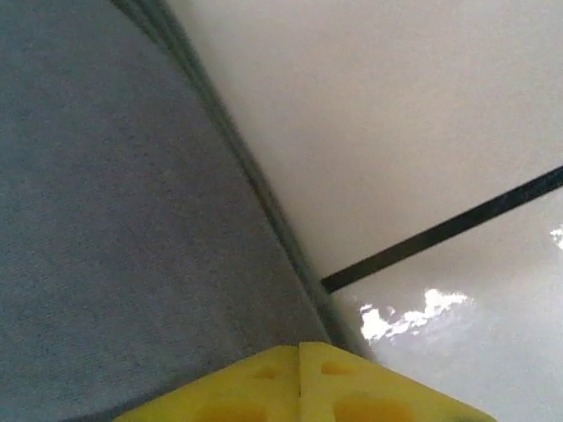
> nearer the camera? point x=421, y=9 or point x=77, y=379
Point x=421, y=9, by the look of it.
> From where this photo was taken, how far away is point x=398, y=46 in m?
About 0.094 meters from the camera.
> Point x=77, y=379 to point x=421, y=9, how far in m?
It's about 0.110 meters.
